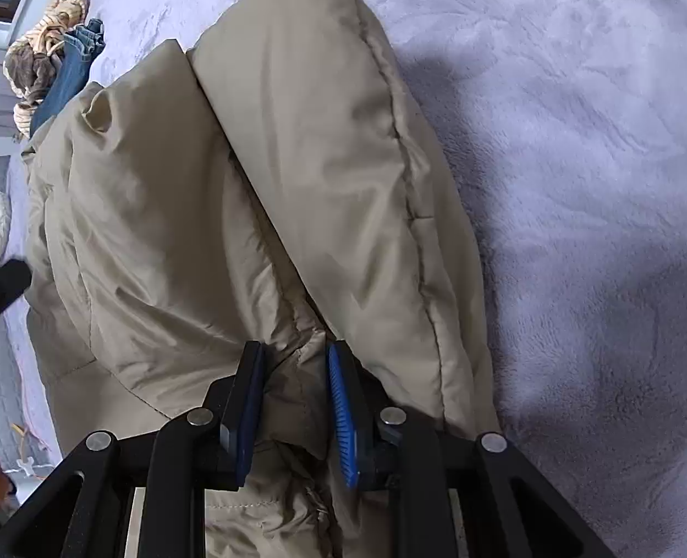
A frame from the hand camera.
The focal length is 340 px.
### What's the camera's distance to the surface at (x=111, y=190), in inches?
4.1 in

### Guess how far the beige jacket seen at (x=251, y=202) is from the lens. Report lengths in inches.
4.9 in

### Can you tell how far the surface at (x=233, y=65) is from the camera, in inches?
4.1 in

### Tell me the distance between the beige jacket seen at (x=251, y=202) and the surface at (x=233, y=65). Report lengths in inches.
2.1 in

### distance from camera to the surface at (x=447, y=248), in inches?
3.8 in

### Is distance camera to the surface at (x=225, y=214) smaller than 2 in?
No

